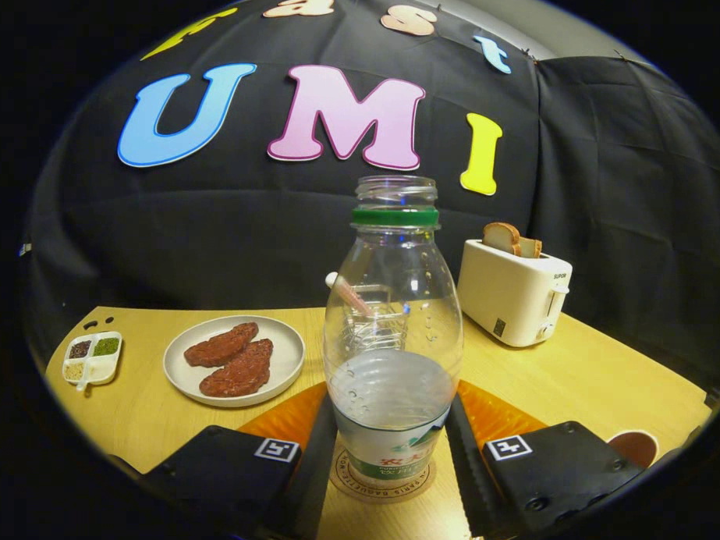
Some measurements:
What's the difference between how far the surface at x=331, y=268 is and how far the white toaster seen at x=513, y=291 is from the camera? [millimetres]
Answer: 202 mm
Depth estimate for the straw seen at x=349, y=295, please. [millimetres]
Answer: 90 mm
Determine whether the surface at x=271, y=122 or the bottle seen at x=391, y=331 is closer to the camera.
Answer: the bottle seen at x=391, y=331
Straight-line distance, the surface at x=331, y=268 to the straw seen at x=349, y=295? [millimetres]
Answer: 461 mm
At what distance from the camera does the plate seen at x=281, y=364 appear? [millimetres]
Answer: 310 mm
Which of the surface at x=483, y=388 or the surface at x=465, y=389 is the shorter distance from the camera?
Answer: the surface at x=465, y=389
